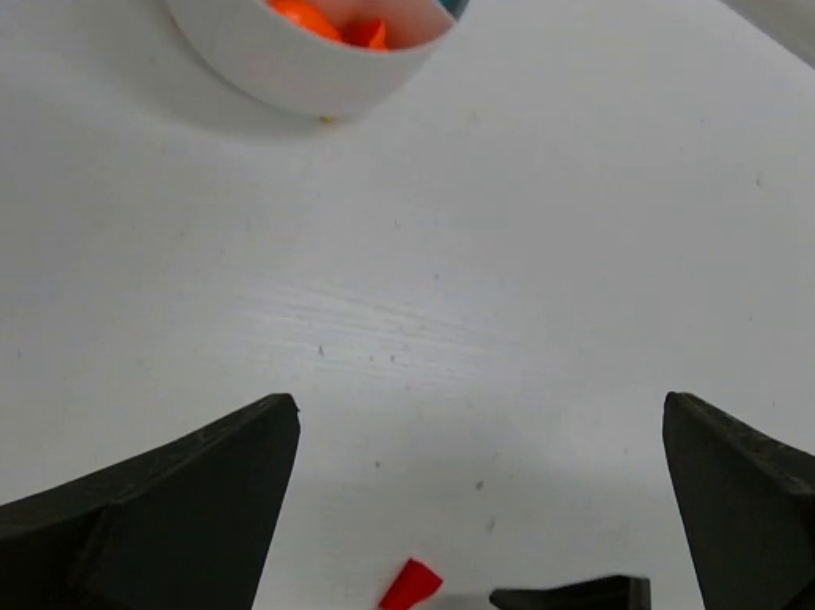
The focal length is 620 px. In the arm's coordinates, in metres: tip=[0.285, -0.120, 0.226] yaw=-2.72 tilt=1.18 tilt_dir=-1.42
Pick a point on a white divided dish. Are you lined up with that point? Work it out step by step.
White divided dish: at (298, 71)
Spot straight below the gripper: (269, 442)
Gap right in the image ~ -0.015 m (as if seen from straight overhead; perspective puts the point's pixel right of the landing spot)
Gap up in the image ~ 0.173 m
Image right, in the arm's axes = (cos(yaw), sin(yaw)) = (cos(-2.72), sin(-2.72)) = (-0.912, -0.409)
Image up, in the arm's axes = (-sin(yaw), cos(yaw)) = (0.409, -0.912)
Move = gap right * image right + gap up * image up = -0.015 * (-0.912, -0.409) + 0.173 * (0.409, -0.912) = (0.084, -0.152) m
New position = tip + move = (0.285, -0.120) + (0.084, -0.152) = (0.369, -0.272) m
Distance to move = sqrt(0.084**2 + (-0.152)**2) = 0.174 m
Lined up (within 0.02 m)? 0.174 >= 0.02, so no
